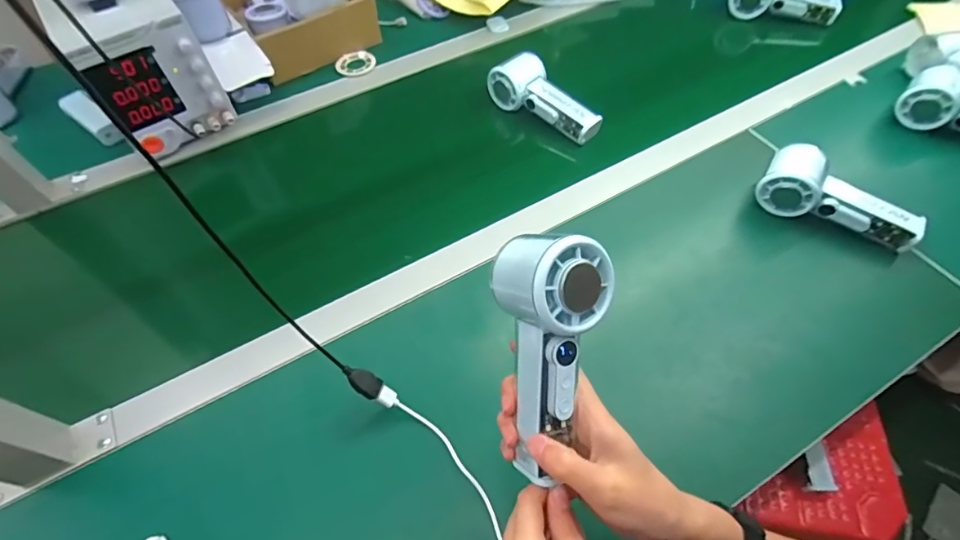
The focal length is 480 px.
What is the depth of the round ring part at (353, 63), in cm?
70.6
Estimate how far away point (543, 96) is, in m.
0.58
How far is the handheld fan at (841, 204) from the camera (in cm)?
49.4
